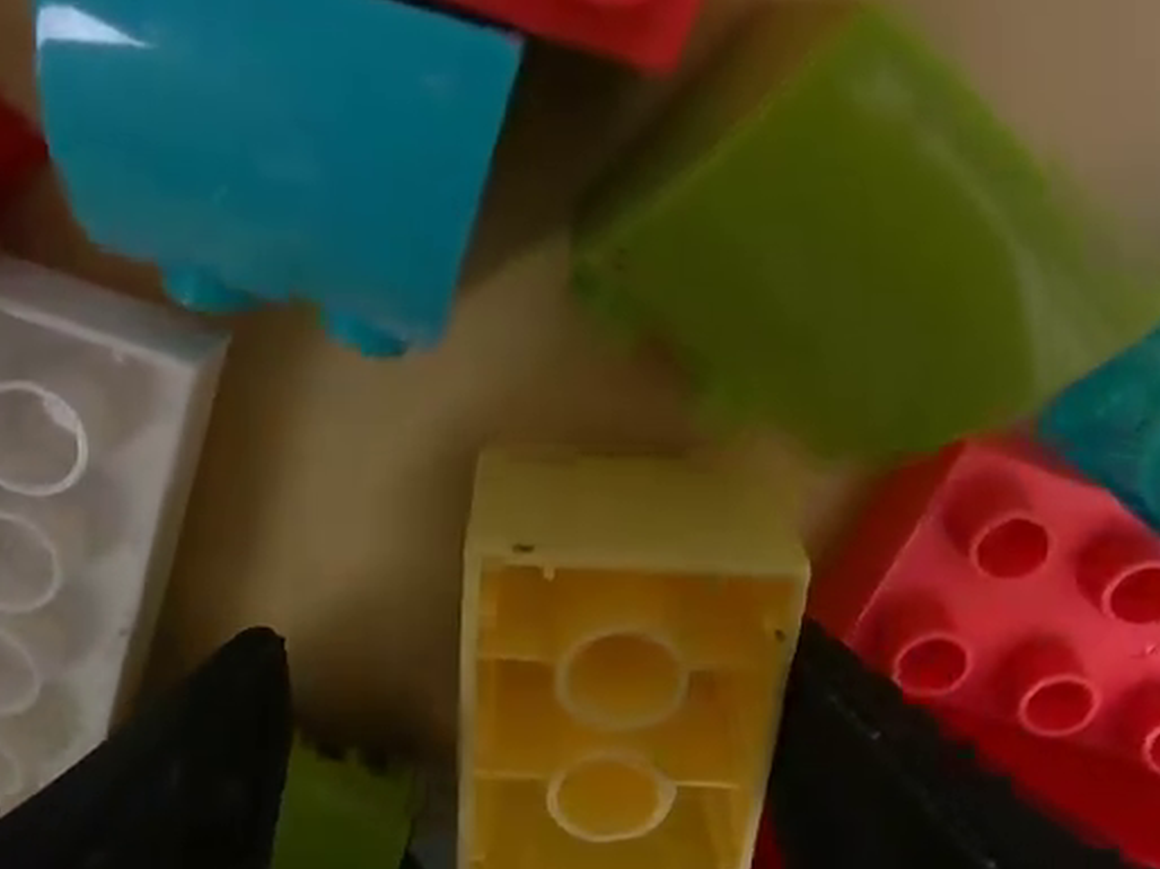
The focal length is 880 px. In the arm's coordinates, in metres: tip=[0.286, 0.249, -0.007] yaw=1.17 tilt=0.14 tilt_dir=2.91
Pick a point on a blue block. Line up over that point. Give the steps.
Blue block: at (269, 118)
Where the gripper would land: (529, 671)
Gap right in the image ~ -0.017 m
Gap up in the image ~ 0.058 m
Image right, in the arm's axes = (cos(yaw), sin(yaw)) = (cos(1.17), sin(1.17)) = (0.390, 0.921)
Image up, in the arm's axes = (-sin(yaw), cos(yaw)) = (-0.921, 0.390)
Move = gap right * image right + gap up * image up = -0.017 * (0.390, 0.921) + 0.058 * (-0.921, 0.390) = (-0.060, 0.007) m
Goal = tip + move = (0.286, 0.249) + (-0.060, 0.007) = (0.226, 0.256) m
Length of the move = sqrt((-0.060)**2 + 0.007**2) = 0.060 m
Lined up before moving (within 0.02 m)? 0.060 >= 0.02, so no
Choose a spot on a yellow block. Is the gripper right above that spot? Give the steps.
Yellow block: at (621, 549)
Where the gripper would land: (529, 671)
Gap right in the image ~ 0.008 m
Gap up in the image ~ 0.019 m
Image right, in the arm's axes = (cos(yaw), sin(yaw)) = (cos(1.17), sin(1.17)) = (0.390, 0.921)
Image up, in the arm's axes = (-sin(yaw), cos(yaw)) = (-0.921, 0.390)
Move = gap right * image right + gap up * image up = 0.008 * (0.390, 0.921) + 0.019 * (-0.921, 0.390) = (-0.014, 0.015) m
Goal = tip + move = (0.286, 0.249) + (-0.014, 0.015) = (0.272, 0.264) m
Length of the move = sqrt((-0.014)**2 + 0.015**2) = 0.021 m
Lined up (within 0.02 m)? 0.021 >= 0.02, so no
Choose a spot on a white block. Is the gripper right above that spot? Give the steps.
White block: at (21, 499)
Where the gripper would land: (529, 671)
Gap right in the image ~ -0.055 m
Gap up in the image ~ 0.017 m
Image right, in the arm's axes = (cos(yaw), sin(yaw)) = (cos(1.17), sin(1.17)) = (0.390, 0.921)
Image up, in the arm's axes = (-sin(yaw), cos(yaw)) = (-0.921, 0.390)
Move = gap right * image right + gap up * image up = -0.055 * (0.390, 0.921) + 0.017 * (-0.921, 0.390) = (-0.037, -0.044) m
Goal = tip + move = (0.286, 0.249) + (-0.037, -0.044) = (0.249, 0.205) m
Length of the move = sqrt((-0.037)**2 + (-0.044)**2) = 0.057 m
Lined up (within 0.02 m)? 0.057 >= 0.02, so no
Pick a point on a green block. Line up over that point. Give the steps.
Green block: at (867, 253)
Where the gripper would land: (529, 671)
Gap right in the image ~ 0.025 m
Gap up in the image ~ 0.049 m
Image right, in the arm's axes = (cos(yaw), sin(yaw)) = (cos(1.17), sin(1.17)) = (0.390, 0.921)
Image up, in the arm's axes = (-sin(yaw), cos(yaw)) = (-0.921, 0.390)
Move = gap right * image right + gap up * image up = 0.025 * (0.390, 0.921) + 0.049 * (-0.921, 0.390) = (-0.035, 0.042) m
Goal = tip + move = (0.286, 0.249) + (-0.035, 0.042) = (0.251, 0.291) m
Length of the move = sqrt((-0.035)**2 + 0.042**2) = 0.055 m
Lined up before moving (within 0.02 m)? 0.055 >= 0.02, so no
